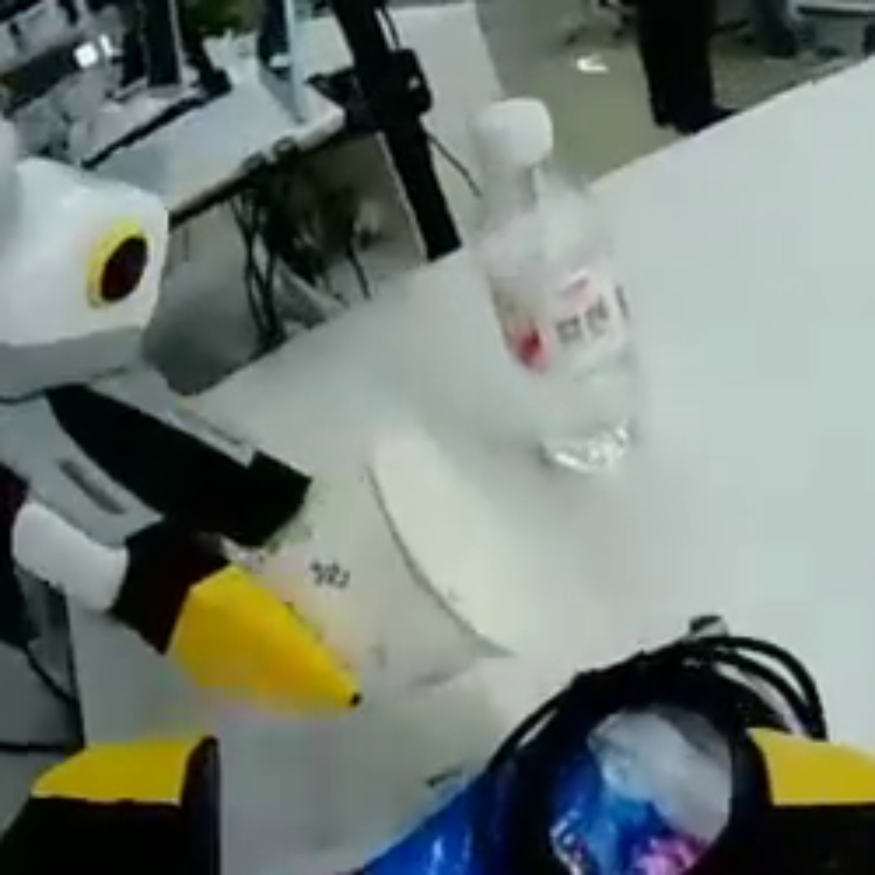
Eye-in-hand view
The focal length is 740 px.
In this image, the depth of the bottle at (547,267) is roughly 11.4 inches.
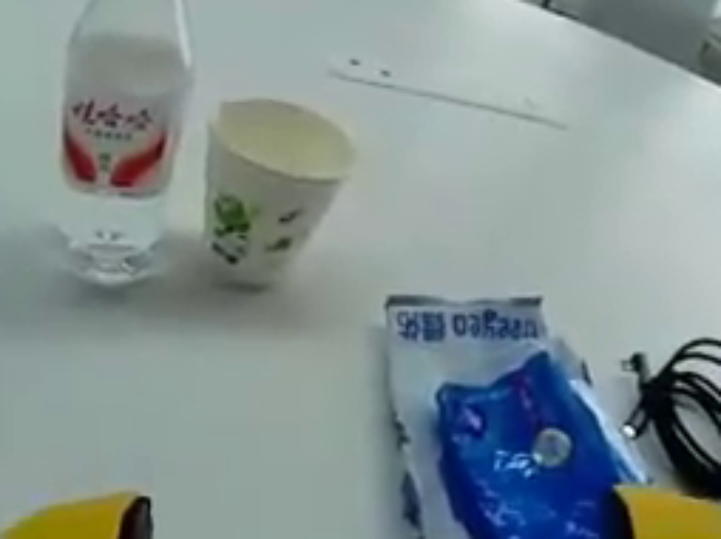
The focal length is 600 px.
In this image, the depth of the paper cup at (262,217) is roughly 11.0 inches.
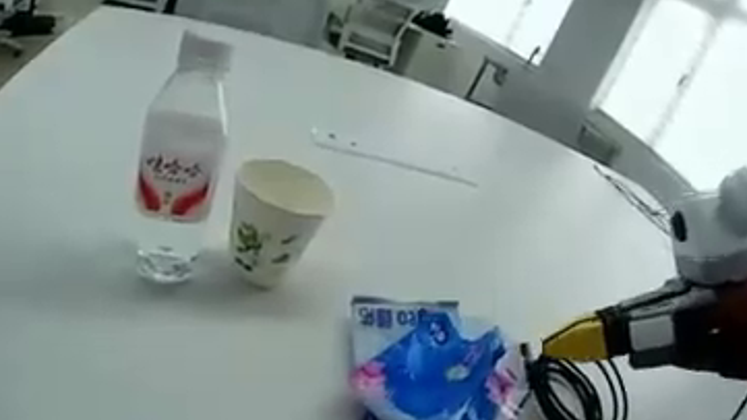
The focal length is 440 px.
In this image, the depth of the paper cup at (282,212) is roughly 11.2 inches.
